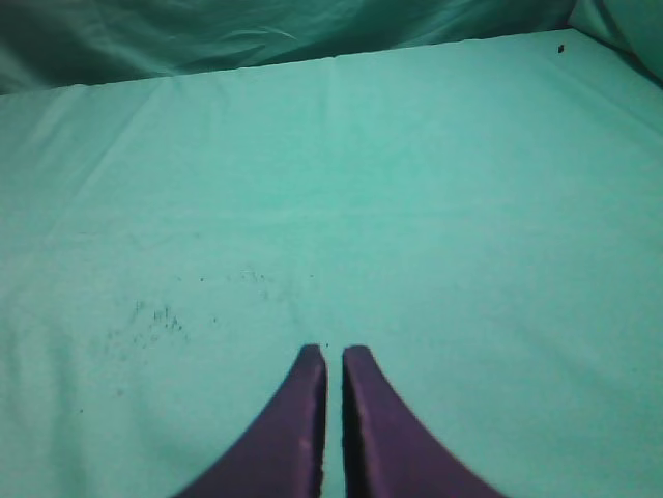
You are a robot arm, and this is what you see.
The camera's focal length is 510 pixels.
the surface at (593, 167) observed depth - 399 millimeters.
the surface at (214, 202) observed depth - 442 millimeters.
the surface at (63, 182) observed depth - 512 millimeters.
the surface at (209, 17) observed depth - 697 millimeters.
the surface at (543, 144) observed depth - 435 millimeters.
the surface at (609, 143) observed depth - 420 millimeters.
